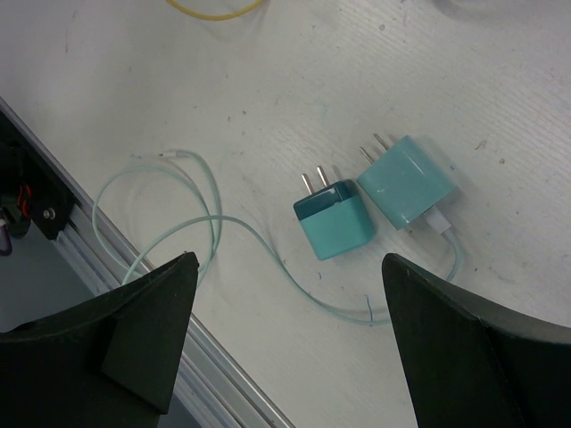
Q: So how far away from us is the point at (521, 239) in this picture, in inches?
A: 8.2 in
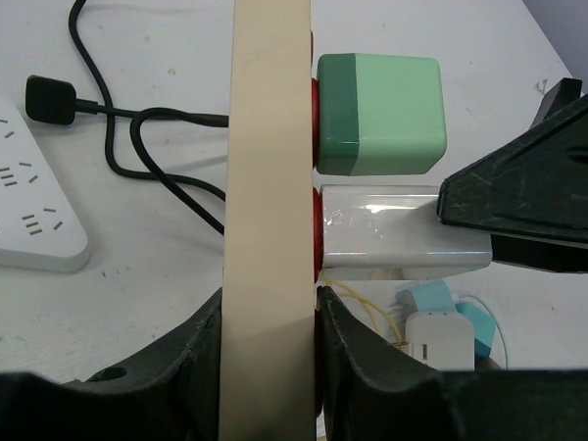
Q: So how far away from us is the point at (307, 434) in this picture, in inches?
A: 4.2 in
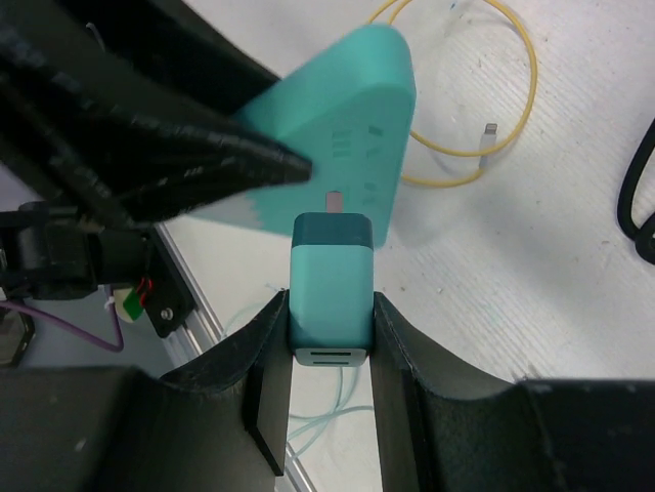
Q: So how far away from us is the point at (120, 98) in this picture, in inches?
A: 4.3 in
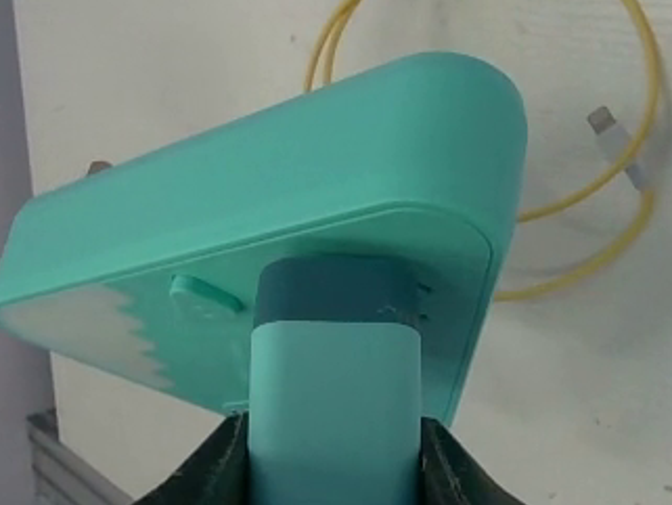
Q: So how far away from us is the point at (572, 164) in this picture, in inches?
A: 11.2 in
